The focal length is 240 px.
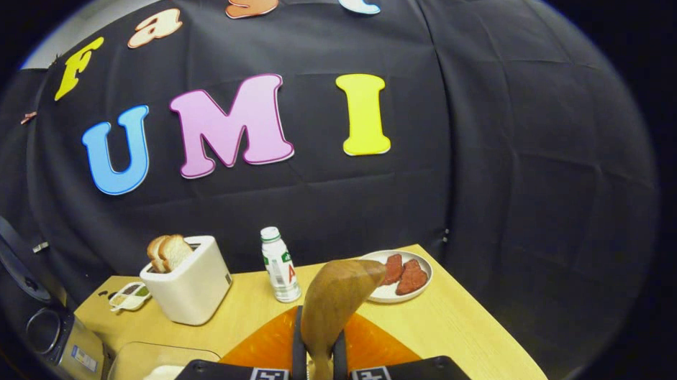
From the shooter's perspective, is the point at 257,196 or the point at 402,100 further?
the point at 402,100

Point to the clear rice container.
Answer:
(155, 375)

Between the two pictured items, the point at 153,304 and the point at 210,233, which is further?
the point at 210,233

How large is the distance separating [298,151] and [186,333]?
655 mm

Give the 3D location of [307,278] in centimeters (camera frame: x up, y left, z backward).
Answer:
(-27.0, 8.0, -57.5)

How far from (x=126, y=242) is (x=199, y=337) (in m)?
0.537

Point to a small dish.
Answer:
[129, 295]

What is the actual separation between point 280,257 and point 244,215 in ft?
0.972

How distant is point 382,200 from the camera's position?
799mm

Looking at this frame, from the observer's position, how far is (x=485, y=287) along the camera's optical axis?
71.6 centimetres

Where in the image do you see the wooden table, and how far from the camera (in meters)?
[467,343], 0.271 meters

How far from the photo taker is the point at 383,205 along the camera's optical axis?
0.803 m

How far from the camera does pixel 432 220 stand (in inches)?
34.68

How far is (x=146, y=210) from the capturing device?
22.43 inches

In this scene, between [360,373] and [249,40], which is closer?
[360,373]

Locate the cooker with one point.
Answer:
(67, 348)

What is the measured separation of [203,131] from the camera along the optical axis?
60.6 centimetres

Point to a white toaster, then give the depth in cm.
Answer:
(188, 282), 36.7 cm

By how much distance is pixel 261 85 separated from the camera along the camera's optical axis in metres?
0.629

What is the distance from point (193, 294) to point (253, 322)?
15.1cm

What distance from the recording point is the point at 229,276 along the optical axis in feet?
1.854

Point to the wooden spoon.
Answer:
[336, 297]

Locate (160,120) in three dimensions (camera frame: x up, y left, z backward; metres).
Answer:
(0.271, 0.559, -0.543)
